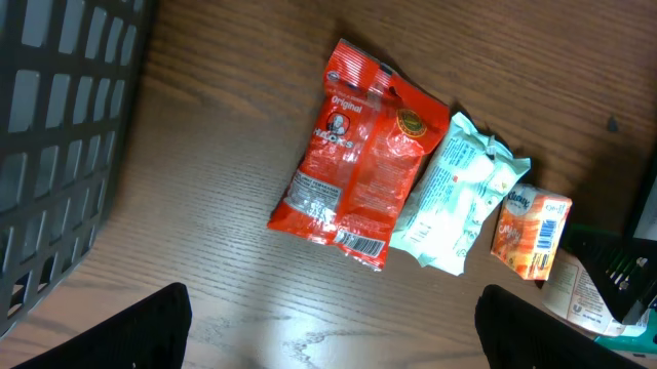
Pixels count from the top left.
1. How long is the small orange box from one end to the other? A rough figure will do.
Probably 73 mm.
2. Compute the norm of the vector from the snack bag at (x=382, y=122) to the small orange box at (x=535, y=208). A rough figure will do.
Around 145 mm, point to point.
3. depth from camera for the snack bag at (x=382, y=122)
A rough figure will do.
That's 258 mm.
